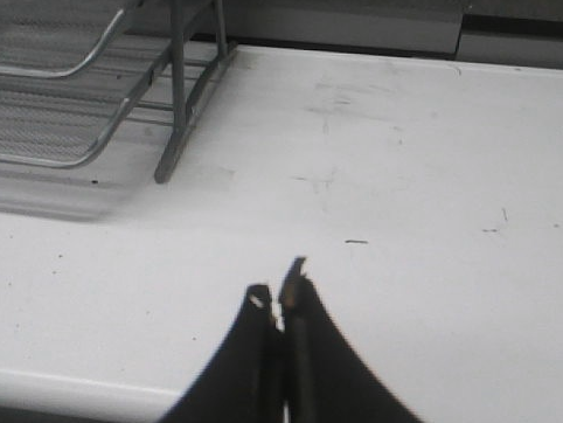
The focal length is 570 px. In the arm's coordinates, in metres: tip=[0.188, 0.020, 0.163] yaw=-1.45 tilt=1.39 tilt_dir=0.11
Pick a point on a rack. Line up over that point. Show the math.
Rack: pixel (25, 70)
Spot straight below the gripper: below the image
Error right in the image: about -0.153 m
Error up in the image: about 0.251 m
Image right, in the arm's axes = (cos(yaw), sin(yaw)) = (cos(-1.45), sin(-1.45)) = (0.121, -0.993)
Image up, in the arm's axes = (-sin(yaw), cos(yaw)) = (0.993, 0.121)
Move = error right * image right + error up * image up = -0.153 * (0.121, -0.993) + 0.251 * (0.993, 0.121) = (0.231, 0.182) m
New position = tip + move = (0.188, 0.020) + (0.231, 0.182) = (0.419, 0.202) m
Distance to move = sqrt(0.231^2 + 0.182^2) = 0.294 m
Lined up already (within 0.02 m)? 0.294 >= 0.02, so no
